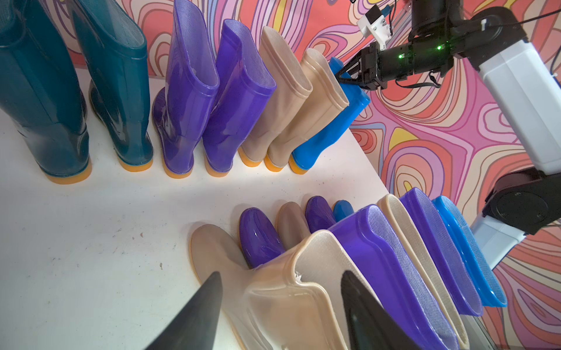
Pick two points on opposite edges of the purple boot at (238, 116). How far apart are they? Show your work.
Physical size ≈ 25.5 cm
Opposite edges: (229, 170), (252, 38)
Size in the image = √((252 - 229)² + (170 - 38)²) = 134 px
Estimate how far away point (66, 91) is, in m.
0.237
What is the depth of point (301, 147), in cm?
56.6
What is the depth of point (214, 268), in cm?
32.7
